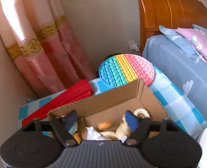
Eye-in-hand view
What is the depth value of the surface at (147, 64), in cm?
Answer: Around 36.0 centimeters.
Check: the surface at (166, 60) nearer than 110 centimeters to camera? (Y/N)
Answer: Y.
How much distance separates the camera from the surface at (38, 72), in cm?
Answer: Around 33.3 centimeters.
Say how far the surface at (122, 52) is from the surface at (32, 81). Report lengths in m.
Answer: Around 0.960 meters.
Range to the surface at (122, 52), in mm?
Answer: Around 1121 millimeters.
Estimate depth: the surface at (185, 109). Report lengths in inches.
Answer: Around 8.7 inches.
